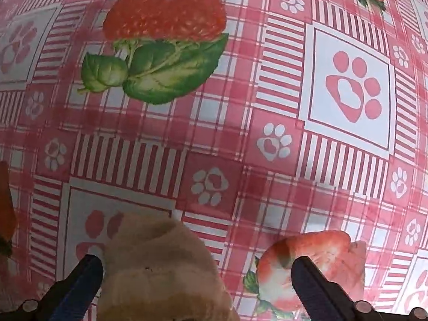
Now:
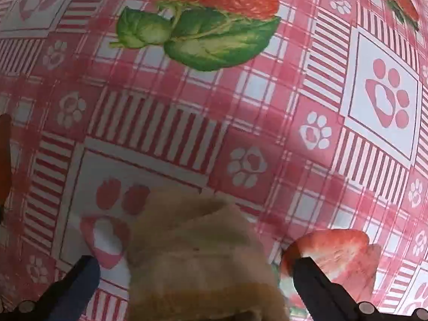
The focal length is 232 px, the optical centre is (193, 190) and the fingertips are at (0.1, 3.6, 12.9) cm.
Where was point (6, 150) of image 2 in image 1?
[7, 194]
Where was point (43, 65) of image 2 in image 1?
[27, 116]
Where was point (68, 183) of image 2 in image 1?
[62, 218]
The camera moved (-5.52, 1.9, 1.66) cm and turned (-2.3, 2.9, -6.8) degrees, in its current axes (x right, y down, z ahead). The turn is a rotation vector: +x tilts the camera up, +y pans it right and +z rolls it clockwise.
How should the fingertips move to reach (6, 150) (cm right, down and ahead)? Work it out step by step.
Same point in image 1: (7, 194)
Lens distortion: too large to triangulate
Depth ≈ 11.4 cm
Right of the camera ≈ -12.2 cm
Down from the camera ≈ -2.6 cm
Offset = (right, down, depth) - fingertips = (-12.2, -2.6, 11.4) - (0.1, 3.6, 12.9) = (-12.3, -6.2, -1.5) cm
Would the fingertips close on that exact spot? no
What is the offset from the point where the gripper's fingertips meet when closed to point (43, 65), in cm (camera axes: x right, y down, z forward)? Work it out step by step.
Same point in image 1: (27, 116)
Lens distortion: too large to triangulate
Depth ≈ 11.1 cm
Right of the camera ≈ -9.7 cm
Down from the camera ≈ -8.1 cm
Offset = (right, down, depth) - fingertips = (-9.7, -8.1, 11.1) - (0.1, 3.6, 12.9) = (-9.8, -11.7, -1.8) cm
Would the fingertips close on that exact spot? no
